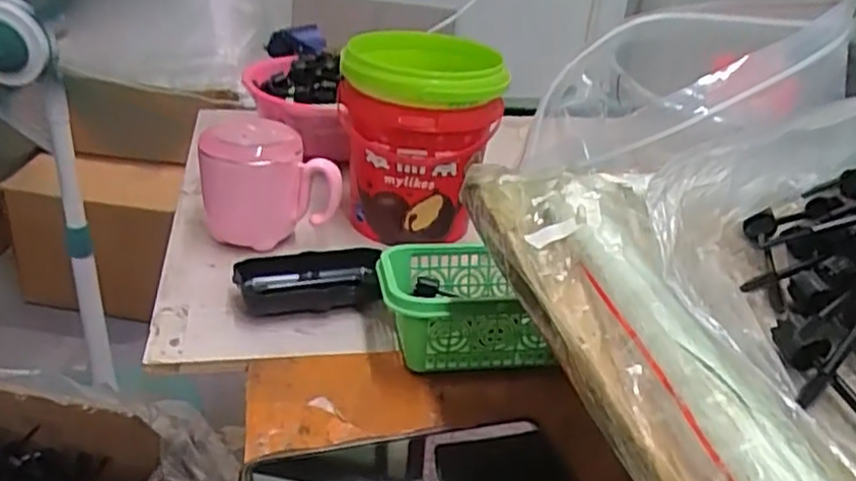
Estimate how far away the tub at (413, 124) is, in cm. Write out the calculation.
Opposite edges: (421, 31), (421, 243)
Physical span: about 18.4 cm
Span in pixels = 243 - 31 = 212 px
Focal length: about 700 px
Depth = focal length * physical span / span in pixels = 700 * 18.4 / 212 = 60.8 cm
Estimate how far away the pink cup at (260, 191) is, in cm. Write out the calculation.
Opposite edges: (200, 183), (342, 183)
Physical span: about 11.5 cm
Span in pixels = 342 - 200 = 142 px
Depth = focal length * physical span / span in pixels = 700 * 11.5 / 142 = 56.7 cm
